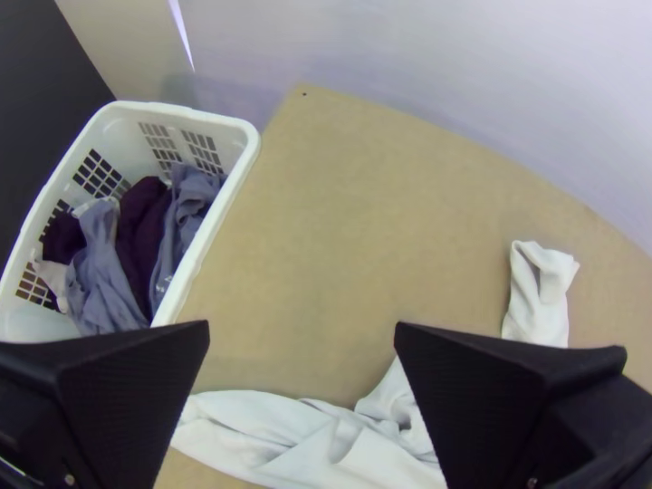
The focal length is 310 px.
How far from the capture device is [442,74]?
49.0 cm

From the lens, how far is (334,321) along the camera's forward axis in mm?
359

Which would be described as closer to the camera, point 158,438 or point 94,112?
point 158,438

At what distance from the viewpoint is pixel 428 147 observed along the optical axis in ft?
1.492

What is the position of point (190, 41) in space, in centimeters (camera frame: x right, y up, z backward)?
(-33.2, 52.5, -61.9)

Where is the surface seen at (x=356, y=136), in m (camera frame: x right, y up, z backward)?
(0.048, 0.164, -0.455)

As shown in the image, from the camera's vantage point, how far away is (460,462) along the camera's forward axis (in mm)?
63

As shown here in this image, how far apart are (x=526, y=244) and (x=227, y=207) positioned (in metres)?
0.403

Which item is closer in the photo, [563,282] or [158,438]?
[158,438]

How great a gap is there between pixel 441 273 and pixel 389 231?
88mm

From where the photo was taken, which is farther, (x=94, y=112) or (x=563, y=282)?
(x=94, y=112)

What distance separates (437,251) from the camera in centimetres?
39.4

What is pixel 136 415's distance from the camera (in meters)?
0.055

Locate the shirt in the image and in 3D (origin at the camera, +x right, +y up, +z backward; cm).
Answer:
(323, 444), at (0.1, -19.6, -26.2)

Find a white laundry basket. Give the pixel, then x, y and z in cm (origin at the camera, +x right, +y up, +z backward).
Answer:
(210, 221), at (-14.9, 3.1, -38.5)

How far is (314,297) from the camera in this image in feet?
1.208

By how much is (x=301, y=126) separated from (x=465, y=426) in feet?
1.516

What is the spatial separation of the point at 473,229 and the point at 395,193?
123 mm

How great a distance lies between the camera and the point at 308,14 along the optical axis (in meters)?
0.474
